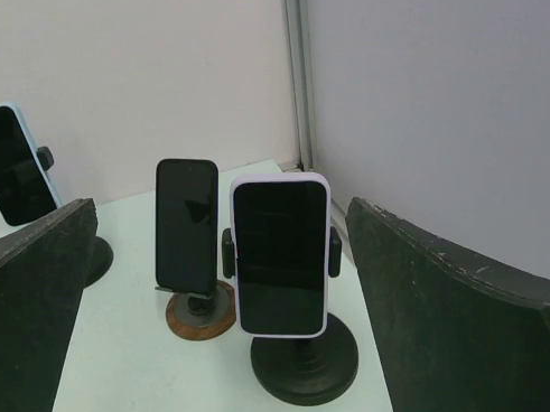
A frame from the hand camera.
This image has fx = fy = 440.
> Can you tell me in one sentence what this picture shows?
Three smartphones with dark screens stand in holders on a white table beside pale walls, with dark gripper fingers at the left and right edges of the view.
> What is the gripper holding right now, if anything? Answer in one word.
Nothing
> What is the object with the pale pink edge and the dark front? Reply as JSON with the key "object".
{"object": "smartphone"}
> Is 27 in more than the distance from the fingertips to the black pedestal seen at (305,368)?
Yes
